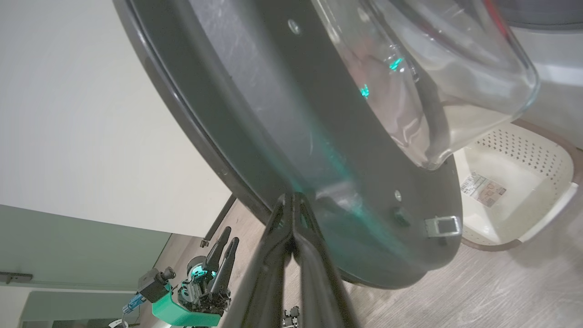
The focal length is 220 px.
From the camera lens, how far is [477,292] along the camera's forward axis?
49.2 centimetres

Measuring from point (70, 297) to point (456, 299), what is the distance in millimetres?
2719

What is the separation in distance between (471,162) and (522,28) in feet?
1.169

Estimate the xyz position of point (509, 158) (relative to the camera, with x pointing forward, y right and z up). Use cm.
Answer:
(51.5, 51.8, 6.0)

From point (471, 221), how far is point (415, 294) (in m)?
0.234

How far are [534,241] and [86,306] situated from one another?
2942mm

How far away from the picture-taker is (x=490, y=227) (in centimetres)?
50.9

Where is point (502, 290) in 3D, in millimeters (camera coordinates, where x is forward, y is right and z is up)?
(462, 453, -233)

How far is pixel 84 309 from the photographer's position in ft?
6.186

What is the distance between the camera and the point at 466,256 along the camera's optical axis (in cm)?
53.0

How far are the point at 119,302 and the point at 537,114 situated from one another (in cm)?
302.2

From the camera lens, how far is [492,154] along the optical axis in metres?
0.548

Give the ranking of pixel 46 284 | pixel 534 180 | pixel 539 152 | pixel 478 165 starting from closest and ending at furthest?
1. pixel 539 152
2. pixel 534 180
3. pixel 478 165
4. pixel 46 284

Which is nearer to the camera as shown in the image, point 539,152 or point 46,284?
point 539,152

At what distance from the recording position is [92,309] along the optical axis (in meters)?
1.933

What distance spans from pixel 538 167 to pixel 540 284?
246mm

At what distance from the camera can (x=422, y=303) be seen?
56.3cm

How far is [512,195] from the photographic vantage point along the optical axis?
49.7 centimetres

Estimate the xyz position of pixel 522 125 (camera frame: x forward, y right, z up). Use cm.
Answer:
(41.3, 44.5, 11.2)

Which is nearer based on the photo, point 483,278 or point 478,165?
point 483,278

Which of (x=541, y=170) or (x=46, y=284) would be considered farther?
(x=46, y=284)

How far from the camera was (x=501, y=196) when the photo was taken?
1.680ft

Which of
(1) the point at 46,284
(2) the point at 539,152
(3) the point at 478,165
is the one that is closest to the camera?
(2) the point at 539,152
